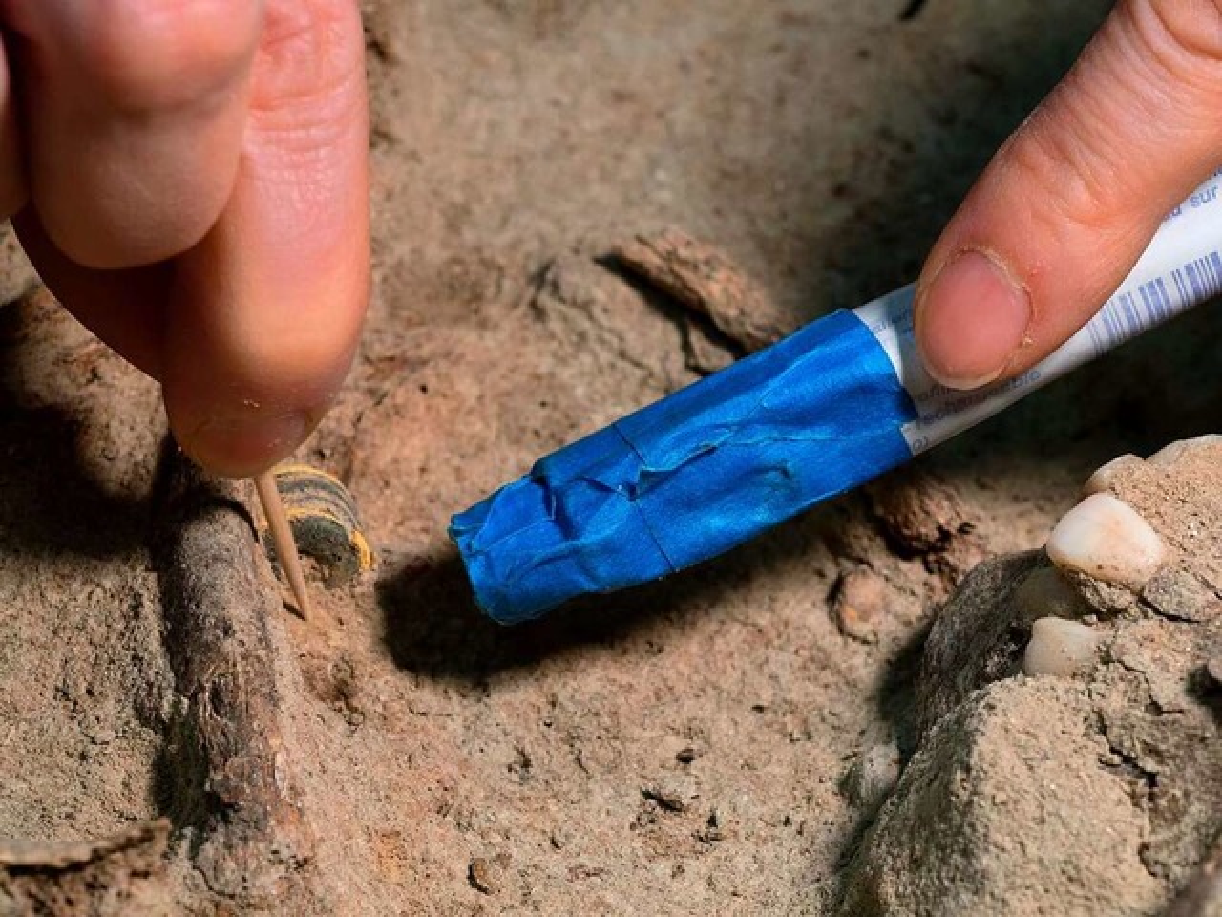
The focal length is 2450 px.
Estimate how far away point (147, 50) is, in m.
0.19
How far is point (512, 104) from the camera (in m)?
0.31
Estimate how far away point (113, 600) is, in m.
0.24
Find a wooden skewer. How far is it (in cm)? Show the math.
Location: (283, 541)
Edge pixels: (262, 474), (308, 619)
Span in the image = sqrt((308 - 262)^2 + (619 - 474)^2) = 152 px
Physical span ≈ 1.5 cm
Distance = focal length * physical span / span in the image = 2450 * 1.5 / 152 = 24.2 cm
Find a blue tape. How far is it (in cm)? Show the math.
Location: (692, 472)
Edge pixels: (470, 575), (894, 377)
Span in the image = sqrt((894 - 470)^2 + (575 - 377)^2) = 468 px
Physical span ≈ 4.6 cm
Distance = focal length * physical span / span in the image = 2450 * 4.6 / 468 = 24.1 cm
